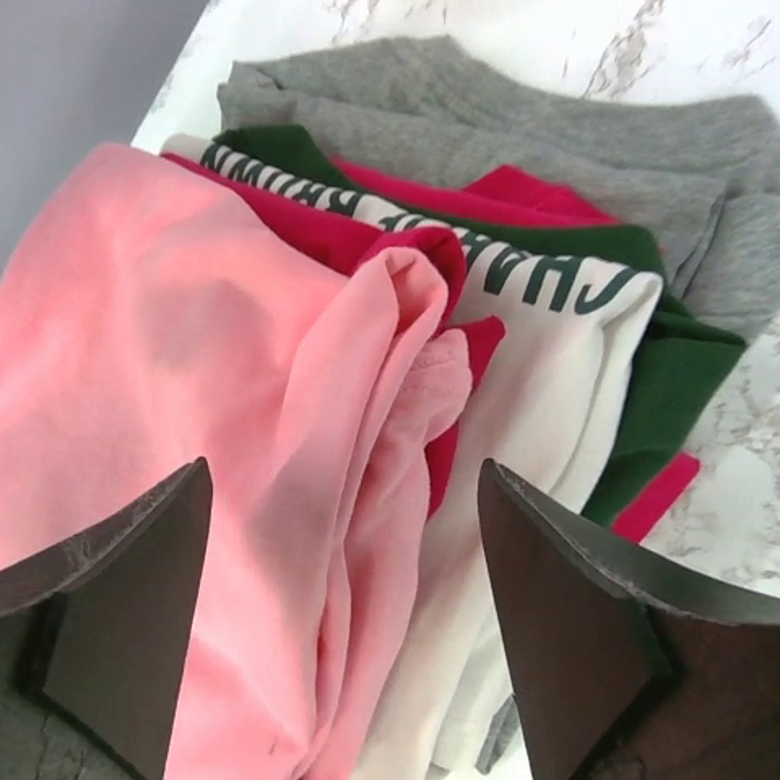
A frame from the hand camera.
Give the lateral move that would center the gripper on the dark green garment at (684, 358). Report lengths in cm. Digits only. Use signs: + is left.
-10.1

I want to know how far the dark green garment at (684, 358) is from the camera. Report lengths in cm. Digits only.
18.6

